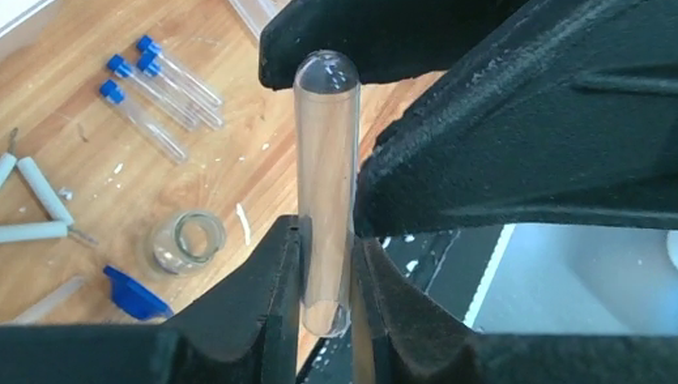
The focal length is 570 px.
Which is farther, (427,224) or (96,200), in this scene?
(96,200)

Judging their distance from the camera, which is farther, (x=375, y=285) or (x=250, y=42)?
(x=250, y=42)

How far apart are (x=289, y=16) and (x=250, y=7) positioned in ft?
1.393

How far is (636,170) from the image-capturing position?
95mm

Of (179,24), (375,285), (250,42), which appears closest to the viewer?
(375,285)

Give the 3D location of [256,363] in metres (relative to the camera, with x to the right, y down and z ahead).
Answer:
(-0.010, 0.020, 0.066)

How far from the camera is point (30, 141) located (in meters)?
0.383

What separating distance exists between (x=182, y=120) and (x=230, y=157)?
4.9 centimetres

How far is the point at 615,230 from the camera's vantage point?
29.57 inches

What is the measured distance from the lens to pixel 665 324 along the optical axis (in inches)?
30.26

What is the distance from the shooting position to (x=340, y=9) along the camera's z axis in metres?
0.110

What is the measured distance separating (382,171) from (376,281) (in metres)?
0.032

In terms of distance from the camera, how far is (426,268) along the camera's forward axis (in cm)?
55.5

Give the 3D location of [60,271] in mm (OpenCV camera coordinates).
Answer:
(-188, 53, 378)

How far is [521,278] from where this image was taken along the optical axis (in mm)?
628

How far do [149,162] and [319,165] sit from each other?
1.156 feet

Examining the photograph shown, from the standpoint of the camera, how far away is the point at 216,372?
0.044 metres

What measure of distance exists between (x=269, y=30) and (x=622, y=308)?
738mm

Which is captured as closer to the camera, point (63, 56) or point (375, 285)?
point (375, 285)

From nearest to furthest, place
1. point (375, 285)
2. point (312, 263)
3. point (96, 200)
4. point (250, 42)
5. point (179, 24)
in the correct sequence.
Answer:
point (375, 285) < point (312, 263) < point (96, 200) < point (179, 24) < point (250, 42)

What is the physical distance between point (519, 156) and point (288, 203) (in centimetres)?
41.3

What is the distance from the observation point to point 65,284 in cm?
37.6

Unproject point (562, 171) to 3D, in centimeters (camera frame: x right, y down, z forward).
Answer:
(3.4, -0.3, 8.8)
